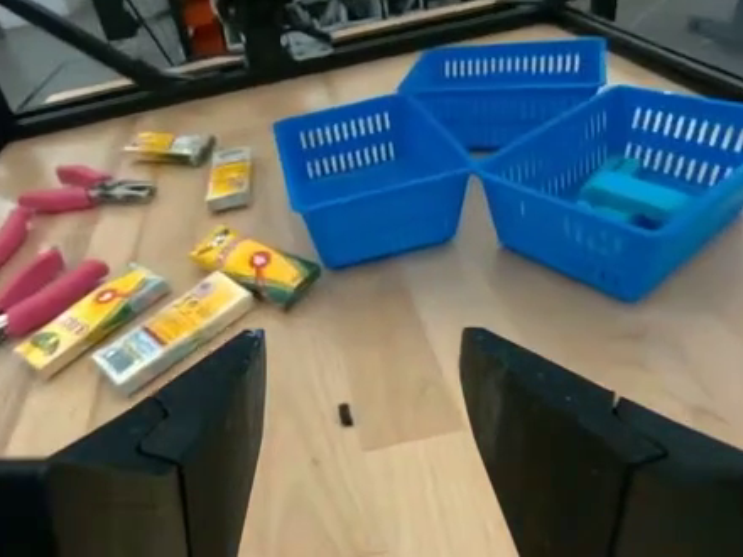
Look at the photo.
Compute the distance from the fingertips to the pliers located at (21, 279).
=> around 14.6 inches
